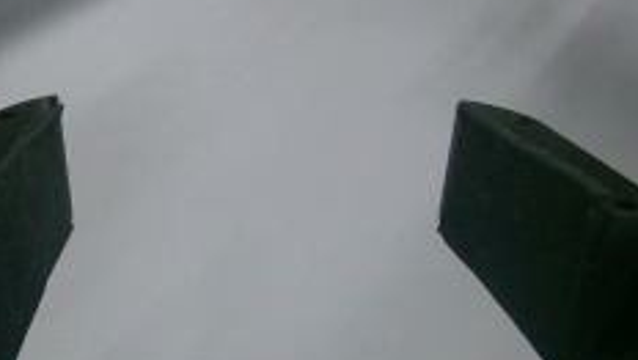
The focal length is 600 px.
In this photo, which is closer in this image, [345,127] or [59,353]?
[59,353]

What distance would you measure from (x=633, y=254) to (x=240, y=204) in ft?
0.557

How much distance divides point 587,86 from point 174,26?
0.758ft

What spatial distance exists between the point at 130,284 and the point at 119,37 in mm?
107

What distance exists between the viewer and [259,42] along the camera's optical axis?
0.273m

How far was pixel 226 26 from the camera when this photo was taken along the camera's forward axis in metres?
0.269

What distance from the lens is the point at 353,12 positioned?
30.6 cm

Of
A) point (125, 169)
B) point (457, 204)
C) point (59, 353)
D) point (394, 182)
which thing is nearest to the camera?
point (457, 204)

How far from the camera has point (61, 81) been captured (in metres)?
0.224

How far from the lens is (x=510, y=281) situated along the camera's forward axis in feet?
0.327

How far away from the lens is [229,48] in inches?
10.42

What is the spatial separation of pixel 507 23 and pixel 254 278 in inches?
8.56

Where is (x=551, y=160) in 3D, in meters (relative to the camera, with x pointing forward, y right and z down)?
(0.090, 0.032, -0.003)

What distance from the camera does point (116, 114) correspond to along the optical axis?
229mm

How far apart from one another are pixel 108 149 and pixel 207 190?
0.042 meters

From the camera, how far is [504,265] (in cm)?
10.1

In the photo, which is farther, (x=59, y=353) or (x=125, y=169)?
(x=125, y=169)

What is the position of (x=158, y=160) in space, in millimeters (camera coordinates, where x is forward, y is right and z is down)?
(229, -64, -8)

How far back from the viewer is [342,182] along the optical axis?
26.2 cm

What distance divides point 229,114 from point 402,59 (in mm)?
102

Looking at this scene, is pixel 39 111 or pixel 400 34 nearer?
pixel 39 111

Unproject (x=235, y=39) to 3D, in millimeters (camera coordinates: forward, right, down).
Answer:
(268, -39, -64)

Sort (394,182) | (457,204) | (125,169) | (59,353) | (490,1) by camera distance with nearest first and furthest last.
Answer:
(457,204), (59,353), (125,169), (394,182), (490,1)
